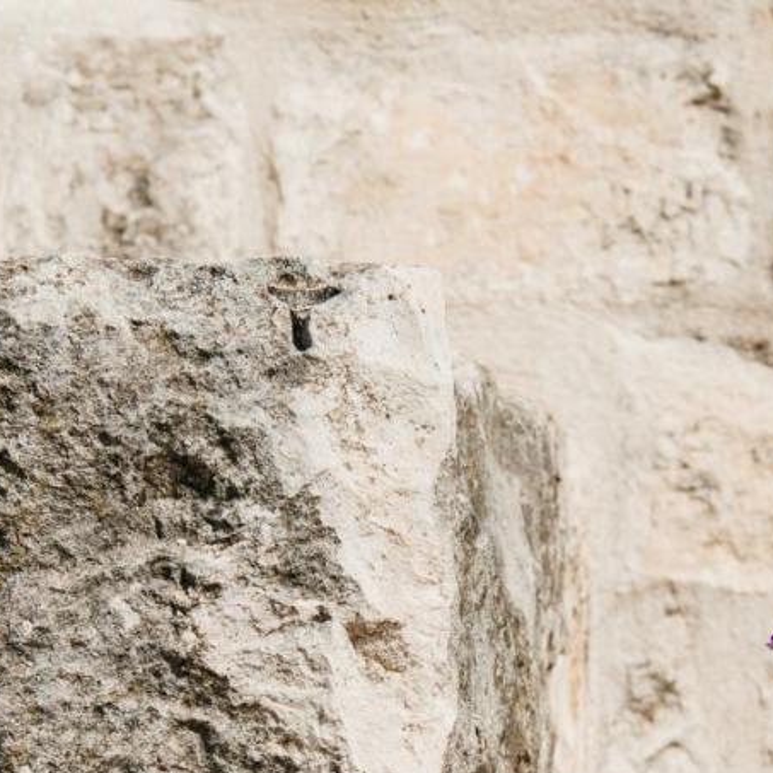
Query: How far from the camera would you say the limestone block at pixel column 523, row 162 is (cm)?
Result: 113.7cm.
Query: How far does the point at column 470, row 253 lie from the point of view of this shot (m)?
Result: 1.137m.
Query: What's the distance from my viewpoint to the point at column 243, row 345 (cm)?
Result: 76.3cm.
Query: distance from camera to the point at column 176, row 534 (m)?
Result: 0.760m.
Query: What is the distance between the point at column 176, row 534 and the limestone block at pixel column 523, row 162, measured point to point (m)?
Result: 0.419m.
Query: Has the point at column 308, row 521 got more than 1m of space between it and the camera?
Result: No.
